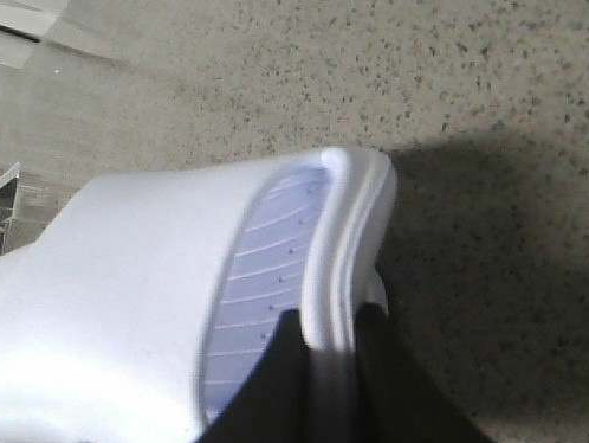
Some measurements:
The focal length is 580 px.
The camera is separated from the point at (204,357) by 0.14 meters.
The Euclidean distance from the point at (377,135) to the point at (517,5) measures 0.07 meters.
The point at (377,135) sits 0.24 meters from the camera.
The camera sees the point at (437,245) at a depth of 0.20 meters.
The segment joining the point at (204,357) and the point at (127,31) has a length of 0.47 meters.
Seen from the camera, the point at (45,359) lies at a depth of 0.18 meters.
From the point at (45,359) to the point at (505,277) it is 0.14 meters.
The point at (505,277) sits 0.18 meters from the camera.
